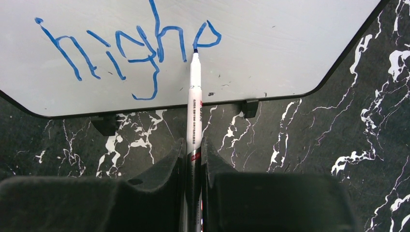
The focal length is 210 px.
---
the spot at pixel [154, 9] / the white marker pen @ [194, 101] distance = 62 mm
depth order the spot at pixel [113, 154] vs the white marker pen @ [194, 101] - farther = the spot at pixel [113, 154]
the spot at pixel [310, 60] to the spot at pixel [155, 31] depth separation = 40 mm
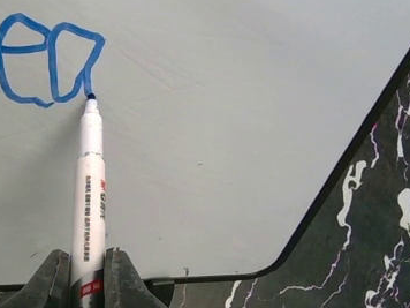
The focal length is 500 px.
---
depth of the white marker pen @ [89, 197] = 149 mm
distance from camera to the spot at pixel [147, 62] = 181 mm
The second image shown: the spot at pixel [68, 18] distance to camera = 160 mm
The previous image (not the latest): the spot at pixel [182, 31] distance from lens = 143 mm
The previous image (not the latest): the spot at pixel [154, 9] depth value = 126 mm
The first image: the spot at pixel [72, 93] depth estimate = 184 mm
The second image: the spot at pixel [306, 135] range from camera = 228 mm
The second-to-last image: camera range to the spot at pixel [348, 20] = 144 mm
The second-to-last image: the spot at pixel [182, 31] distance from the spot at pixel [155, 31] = 18 mm
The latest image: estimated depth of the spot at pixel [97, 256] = 136 mm
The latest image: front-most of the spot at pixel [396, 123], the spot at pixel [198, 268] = the spot at pixel [198, 268]
